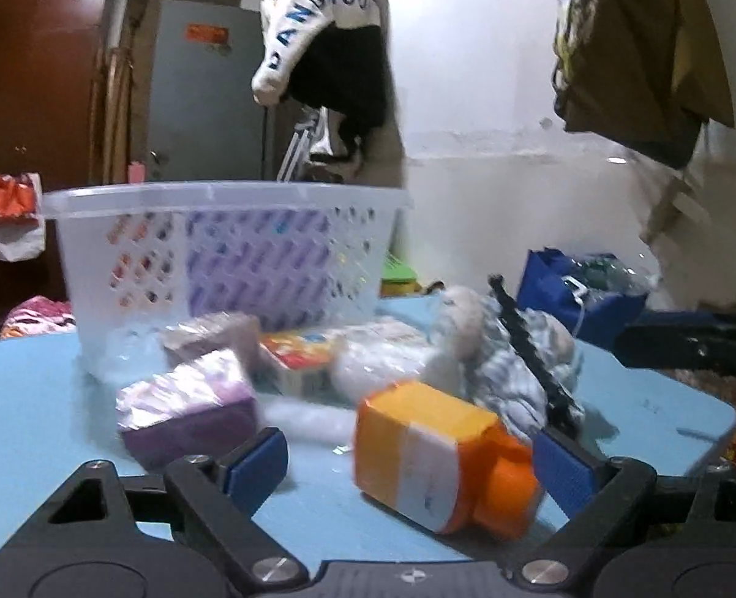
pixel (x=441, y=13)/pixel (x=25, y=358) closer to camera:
Pixel (x=25, y=358)
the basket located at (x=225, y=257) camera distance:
11.7 in
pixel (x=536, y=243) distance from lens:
39.8 in
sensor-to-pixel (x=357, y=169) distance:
66.2 in
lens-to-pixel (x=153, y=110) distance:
92.6 in
